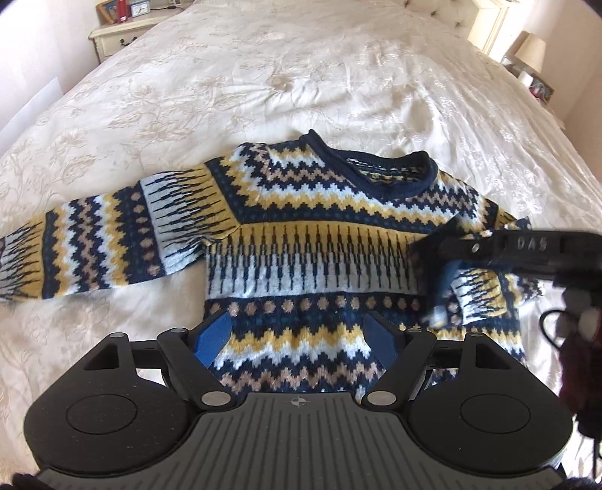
Query: Quick sanity check: pixel <439, 332> more than 500 mm out from the camera?
Result: No
Query: Would you say pixel <295, 357> lies more than 100 mm from where the camera is?
Result: Yes
Query: Measure pixel <128, 243> to pixel <182, 248>, straight line. Report lengths in mm.
Result: 65 mm
